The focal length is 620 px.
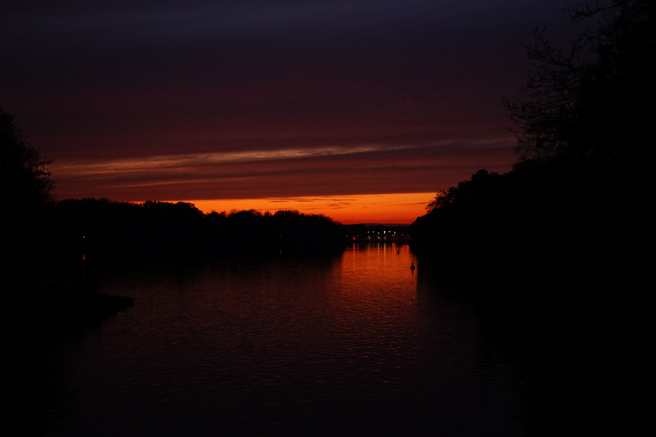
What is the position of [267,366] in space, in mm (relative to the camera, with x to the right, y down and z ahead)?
(-3041, 7456, 31172)

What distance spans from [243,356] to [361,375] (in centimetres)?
766

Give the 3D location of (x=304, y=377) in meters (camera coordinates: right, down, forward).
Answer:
(-1.11, 7.42, 28.97)

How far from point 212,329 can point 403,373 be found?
59.3 feet

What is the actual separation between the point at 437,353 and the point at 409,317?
1460cm

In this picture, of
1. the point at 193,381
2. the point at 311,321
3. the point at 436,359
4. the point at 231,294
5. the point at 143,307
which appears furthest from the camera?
the point at 231,294

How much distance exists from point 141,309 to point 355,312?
18800mm

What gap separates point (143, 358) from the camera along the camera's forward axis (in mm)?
33719

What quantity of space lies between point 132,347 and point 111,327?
25.4 ft

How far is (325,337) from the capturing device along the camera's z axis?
40.1m

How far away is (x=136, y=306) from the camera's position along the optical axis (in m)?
56.1

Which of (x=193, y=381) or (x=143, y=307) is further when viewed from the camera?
(x=143, y=307)

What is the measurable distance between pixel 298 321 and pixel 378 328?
691 centimetres

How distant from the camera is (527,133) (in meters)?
24.5

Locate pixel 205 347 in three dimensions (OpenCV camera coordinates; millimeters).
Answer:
(-7242, 7625, 36688)

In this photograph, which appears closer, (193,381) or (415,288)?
(193,381)

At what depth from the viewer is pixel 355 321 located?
47.4 m

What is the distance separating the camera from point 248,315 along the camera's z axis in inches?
1987

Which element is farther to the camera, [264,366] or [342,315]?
[342,315]

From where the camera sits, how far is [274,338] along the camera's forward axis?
3953 cm

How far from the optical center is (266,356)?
3378cm

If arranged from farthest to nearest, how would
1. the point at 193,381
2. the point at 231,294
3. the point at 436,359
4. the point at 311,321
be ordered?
the point at 231,294 → the point at 311,321 → the point at 436,359 → the point at 193,381

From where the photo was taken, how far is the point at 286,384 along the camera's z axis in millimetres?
27594
